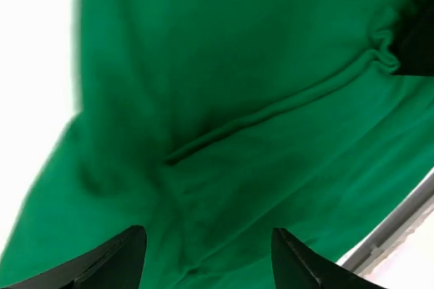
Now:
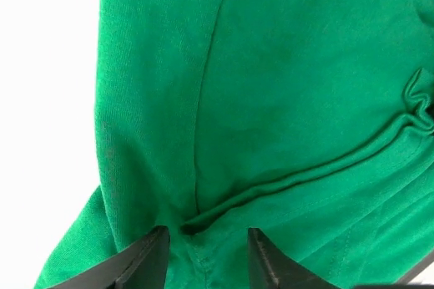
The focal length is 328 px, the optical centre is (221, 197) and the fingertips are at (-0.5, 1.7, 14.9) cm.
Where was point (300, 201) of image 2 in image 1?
[281, 133]
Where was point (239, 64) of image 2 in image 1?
out of view
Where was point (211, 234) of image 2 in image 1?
[193, 167]
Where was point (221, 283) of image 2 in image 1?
[205, 223]
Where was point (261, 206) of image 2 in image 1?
[243, 139]
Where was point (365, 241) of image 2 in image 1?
[341, 181]
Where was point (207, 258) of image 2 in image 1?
[190, 195]
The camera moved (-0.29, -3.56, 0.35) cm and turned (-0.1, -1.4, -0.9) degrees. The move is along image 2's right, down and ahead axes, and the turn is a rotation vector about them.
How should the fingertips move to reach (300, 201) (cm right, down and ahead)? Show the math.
Same point in image 1: (281, 133)
Lens distortion: small
Corrected for the turn = (281, 133) rotated by (0.1, 1.4, 0.9) degrees = (290, 133)
Disparity in y = 133 - 201 = -68 px
Pixels from centre = 133 - 197 = -64 px
Depth = (focal length * move down - pixels from centre * move ahead) / disparity = (328 * (-3.56) - (-64) * 0.35) / (-68) = (-1167.68 - (-22.4)) / (-68) = -1145.28 / (-68) = 16.8 cm
Right of the camera = (x - centre x) * depth / focal length = (300 - 221) * 16.8 / 328 = 4.0 cm
Down from the camera = (y - centre y) * depth / focal length = (201 - 197) * 16.8 / 328 = 0.2 cm
From the fingertips = (right, down, depth) - fingertips = (4.0, 0.2, 16.8) - (-0.5, 1.7, 14.9) = (4.5, -1.5, 1.9) cm
Is that point where the fingertips would close? no
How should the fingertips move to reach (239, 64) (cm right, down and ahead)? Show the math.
Same point in image 1: out of view, so can't triangulate
Depth ~ 13.0 cm
Right of the camera = (x - centre x) * depth / focal length = (239 - 221) * 13.0 / 328 = 0.7 cm
Down from the camera = (y - centre y) * depth / focal length = (64 - 197) * 13.0 / 328 = -5.3 cm
From the fingertips = (right, down, depth) - fingertips = (0.7, -5.3, 13.0) - (-0.5, 1.7, 14.9) = (1.2, -7.0, -1.9) cm
Is that point where the fingertips would close? no
